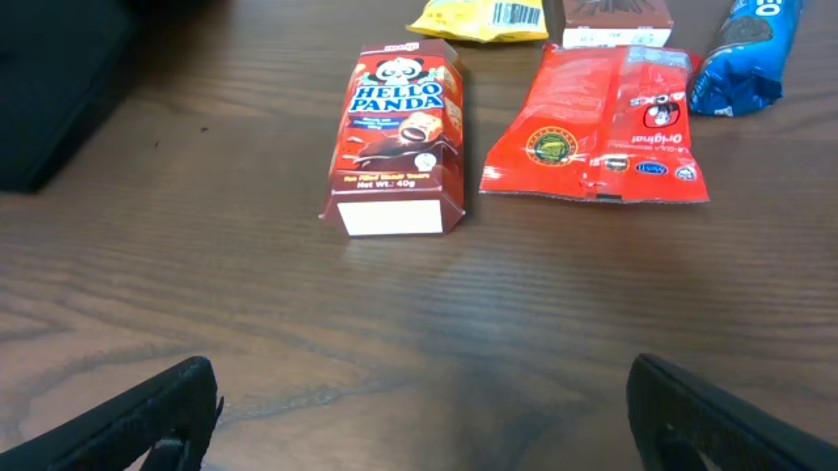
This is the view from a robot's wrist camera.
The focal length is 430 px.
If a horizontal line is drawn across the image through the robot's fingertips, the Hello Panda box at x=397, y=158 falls above it.
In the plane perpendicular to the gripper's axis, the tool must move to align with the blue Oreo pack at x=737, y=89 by 7.9 in to the right and 1.7 in up.
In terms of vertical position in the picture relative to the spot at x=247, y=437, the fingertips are further up.
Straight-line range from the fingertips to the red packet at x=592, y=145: 7.3 in.
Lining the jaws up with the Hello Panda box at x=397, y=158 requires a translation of 0.4 in to the left and 0.6 in up.
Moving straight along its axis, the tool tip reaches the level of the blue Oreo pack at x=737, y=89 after 8.1 in.
